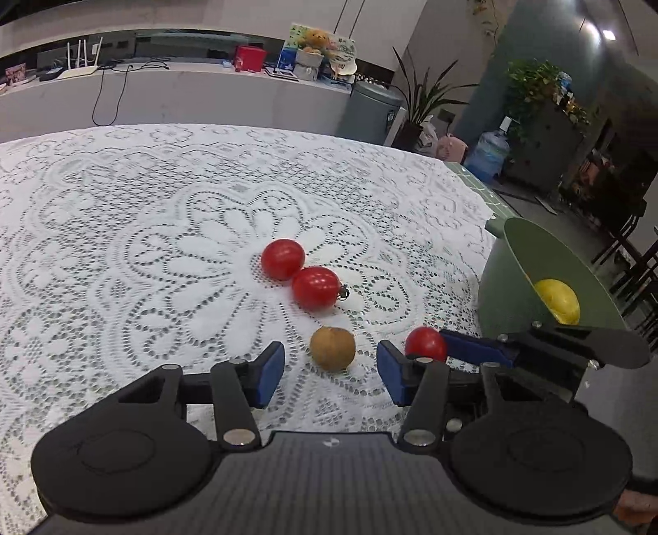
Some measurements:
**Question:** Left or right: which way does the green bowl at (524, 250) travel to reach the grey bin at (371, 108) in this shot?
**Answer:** Left.

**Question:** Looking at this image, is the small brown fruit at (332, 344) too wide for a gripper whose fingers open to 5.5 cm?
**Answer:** Nope.

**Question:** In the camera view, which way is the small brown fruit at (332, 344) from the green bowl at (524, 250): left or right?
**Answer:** Left.

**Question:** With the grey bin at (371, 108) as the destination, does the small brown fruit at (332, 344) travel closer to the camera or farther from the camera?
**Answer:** Farther.

